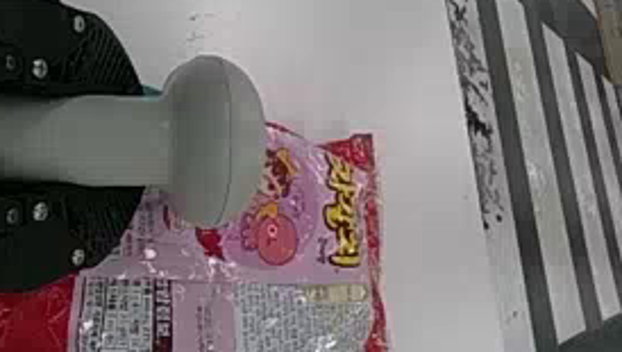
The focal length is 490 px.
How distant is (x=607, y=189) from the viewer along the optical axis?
171.63 inches

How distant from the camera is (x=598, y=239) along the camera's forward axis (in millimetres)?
3788

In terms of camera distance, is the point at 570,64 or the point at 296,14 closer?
the point at 296,14

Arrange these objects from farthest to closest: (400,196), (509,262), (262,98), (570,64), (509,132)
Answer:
(570,64) > (509,132) > (509,262) > (400,196) > (262,98)

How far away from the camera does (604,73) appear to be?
532.7 cm

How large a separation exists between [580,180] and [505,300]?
184.4cm

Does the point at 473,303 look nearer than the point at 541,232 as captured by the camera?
Yes

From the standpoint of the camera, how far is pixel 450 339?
474mm

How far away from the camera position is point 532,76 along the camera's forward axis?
3.389 metres

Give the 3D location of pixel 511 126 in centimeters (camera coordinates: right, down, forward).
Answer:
(116.7, -29.5, 289.4)

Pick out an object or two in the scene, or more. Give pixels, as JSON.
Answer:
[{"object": "scanner", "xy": [214, 141]}, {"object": "snack bag", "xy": [282, 319]}]

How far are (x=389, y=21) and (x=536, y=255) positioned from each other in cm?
264.7

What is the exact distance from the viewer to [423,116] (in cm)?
51.6

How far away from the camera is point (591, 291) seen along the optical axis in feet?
11.262

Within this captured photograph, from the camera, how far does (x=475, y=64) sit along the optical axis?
265.8 cm

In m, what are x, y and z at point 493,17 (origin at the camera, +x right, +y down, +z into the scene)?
(1.140, -0.996, 3.045)

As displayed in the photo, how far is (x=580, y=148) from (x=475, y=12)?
1.787 meters

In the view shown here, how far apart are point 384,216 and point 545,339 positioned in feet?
8.671
